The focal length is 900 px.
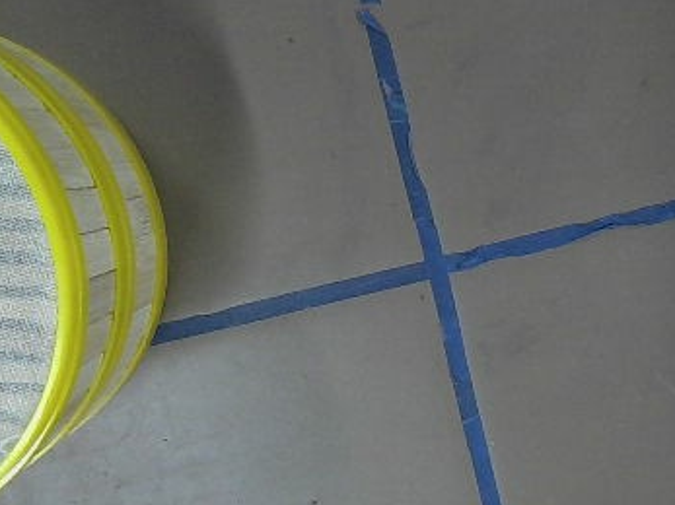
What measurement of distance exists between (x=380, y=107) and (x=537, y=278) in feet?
0.391

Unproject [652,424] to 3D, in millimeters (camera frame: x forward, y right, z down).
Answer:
(465, 169, 92)

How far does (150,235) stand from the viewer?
44.8cm

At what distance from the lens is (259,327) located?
1.560ft

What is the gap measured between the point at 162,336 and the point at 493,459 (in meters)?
0.187

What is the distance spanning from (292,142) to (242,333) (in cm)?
10.2

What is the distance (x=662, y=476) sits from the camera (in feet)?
1.534

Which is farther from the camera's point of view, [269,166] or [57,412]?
[269,166]

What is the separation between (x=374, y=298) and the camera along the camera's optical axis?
469mm

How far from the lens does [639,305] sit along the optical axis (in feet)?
1.505

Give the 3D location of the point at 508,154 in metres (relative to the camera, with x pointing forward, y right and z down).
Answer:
(0.456, 0.087, -0.050)

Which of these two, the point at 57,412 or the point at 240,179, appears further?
the point at 240,179

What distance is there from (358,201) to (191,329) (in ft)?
0.361

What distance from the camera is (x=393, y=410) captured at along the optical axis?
18.70 inches

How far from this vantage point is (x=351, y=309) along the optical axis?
1.545ft

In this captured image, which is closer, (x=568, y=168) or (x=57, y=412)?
(x=57, y=412)

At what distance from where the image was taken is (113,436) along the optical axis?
0.488m

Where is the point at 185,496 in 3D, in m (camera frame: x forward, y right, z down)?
(0.489, -0.081, 0.132)

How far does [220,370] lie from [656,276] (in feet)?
0.768

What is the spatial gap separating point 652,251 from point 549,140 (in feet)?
0.260

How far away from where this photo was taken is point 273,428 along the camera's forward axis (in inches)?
18.94
